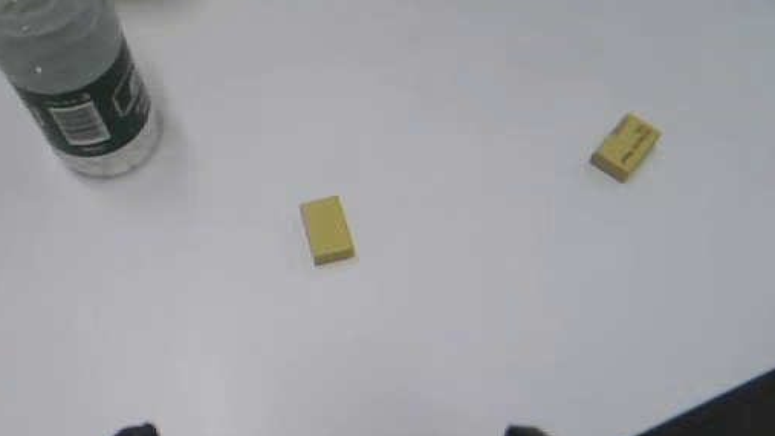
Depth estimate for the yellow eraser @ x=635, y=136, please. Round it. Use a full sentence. The estimated depth of the yellow eraser @ x=635, y=136 from the camera is 40 cm.
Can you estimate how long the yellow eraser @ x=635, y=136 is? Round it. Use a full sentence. In real life, the yellow eraser @ x=635, y=136 is about 3 cm long.
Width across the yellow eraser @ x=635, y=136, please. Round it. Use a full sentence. For the yellow eraser @ x=635, y=136, the width is 2 cm.
